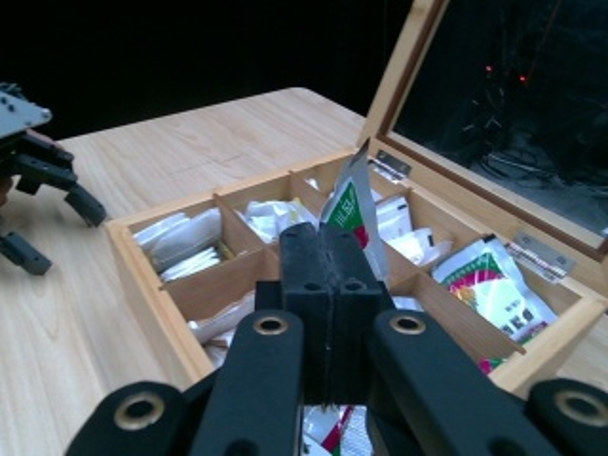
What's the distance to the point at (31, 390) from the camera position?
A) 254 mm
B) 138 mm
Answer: A)
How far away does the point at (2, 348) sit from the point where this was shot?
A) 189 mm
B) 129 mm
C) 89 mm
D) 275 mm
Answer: D)
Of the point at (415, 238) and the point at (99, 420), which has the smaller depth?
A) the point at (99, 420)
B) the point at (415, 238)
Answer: A)
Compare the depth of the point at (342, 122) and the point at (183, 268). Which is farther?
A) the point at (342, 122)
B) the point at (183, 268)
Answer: A)
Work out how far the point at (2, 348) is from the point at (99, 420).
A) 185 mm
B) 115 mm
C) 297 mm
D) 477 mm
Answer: C)
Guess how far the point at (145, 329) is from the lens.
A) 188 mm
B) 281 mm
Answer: B)
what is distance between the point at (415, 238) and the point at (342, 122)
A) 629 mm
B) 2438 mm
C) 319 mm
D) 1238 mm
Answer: C)
